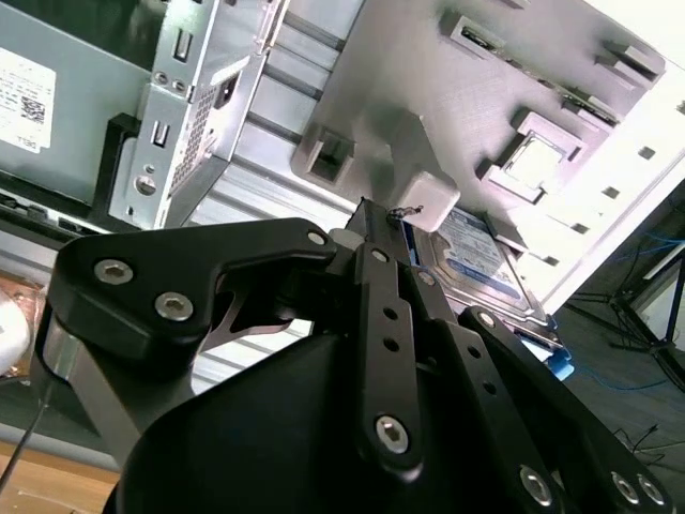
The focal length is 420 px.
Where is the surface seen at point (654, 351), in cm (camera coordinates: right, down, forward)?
(80.3, 24.9, 107.3)

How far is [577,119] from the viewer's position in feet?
1.06

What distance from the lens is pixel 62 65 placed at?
0.585 feet

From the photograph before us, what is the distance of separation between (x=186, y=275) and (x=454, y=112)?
29.5cm

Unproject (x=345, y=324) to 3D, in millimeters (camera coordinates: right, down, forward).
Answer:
(1, 16, 100)

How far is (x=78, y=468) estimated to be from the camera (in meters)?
0.81

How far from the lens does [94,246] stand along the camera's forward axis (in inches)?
3.03

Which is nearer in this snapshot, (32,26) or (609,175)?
(32,26)

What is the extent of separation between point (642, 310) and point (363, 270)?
57.24 inches

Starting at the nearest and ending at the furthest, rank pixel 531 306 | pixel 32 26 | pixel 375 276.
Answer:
pixel 375 276
pixel 32 26
pixel 531 306

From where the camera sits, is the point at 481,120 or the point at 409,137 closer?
the point at 409,137

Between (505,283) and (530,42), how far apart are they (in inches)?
6.80

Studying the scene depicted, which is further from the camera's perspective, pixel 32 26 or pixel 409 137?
pixel 409 137

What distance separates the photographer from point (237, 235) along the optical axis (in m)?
0.10

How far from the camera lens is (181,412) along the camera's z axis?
6.1 centimetres

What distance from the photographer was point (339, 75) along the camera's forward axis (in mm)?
318

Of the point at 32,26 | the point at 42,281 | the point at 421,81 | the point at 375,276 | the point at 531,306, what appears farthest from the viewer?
the point at 42,281

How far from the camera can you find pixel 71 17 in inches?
11.14

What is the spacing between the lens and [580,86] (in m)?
0.31

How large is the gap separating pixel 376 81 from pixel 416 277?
237 millimetres

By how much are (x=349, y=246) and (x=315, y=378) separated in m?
0.06

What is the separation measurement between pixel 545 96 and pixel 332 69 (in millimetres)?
163

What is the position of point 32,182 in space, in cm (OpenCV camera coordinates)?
(-15.2, -3.6, 20.7)
